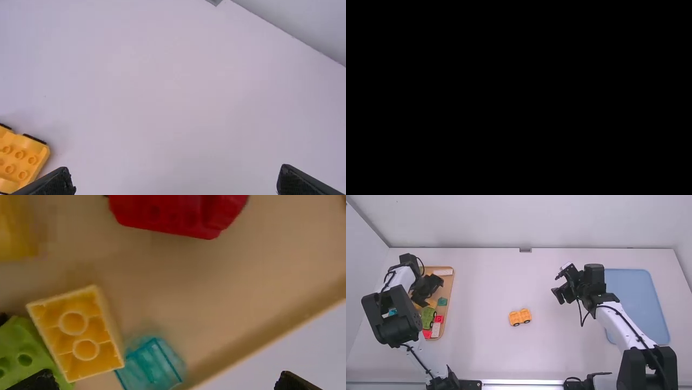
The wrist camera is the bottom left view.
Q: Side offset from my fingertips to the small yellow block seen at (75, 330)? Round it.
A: 4 centimetres left, more or less.
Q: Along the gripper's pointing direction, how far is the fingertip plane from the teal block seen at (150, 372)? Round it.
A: About 3 centimetres, forward only.
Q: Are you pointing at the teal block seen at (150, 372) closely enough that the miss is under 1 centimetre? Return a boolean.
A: false
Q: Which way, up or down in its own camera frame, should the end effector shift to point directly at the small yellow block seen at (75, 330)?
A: It has to go up to point at the small yellow block seen at (75, 330).
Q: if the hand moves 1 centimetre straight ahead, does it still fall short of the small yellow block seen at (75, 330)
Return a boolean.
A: true
